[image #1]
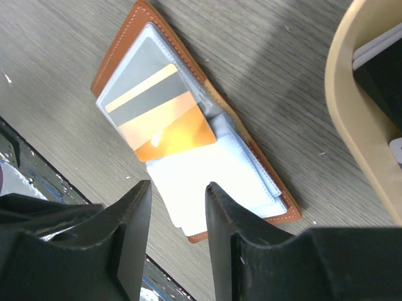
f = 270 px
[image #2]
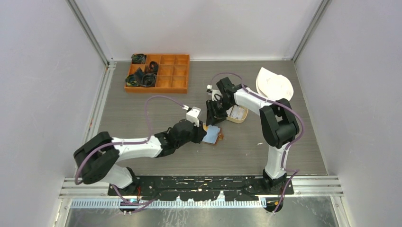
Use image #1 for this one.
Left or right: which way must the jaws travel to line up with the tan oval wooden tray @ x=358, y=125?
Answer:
right
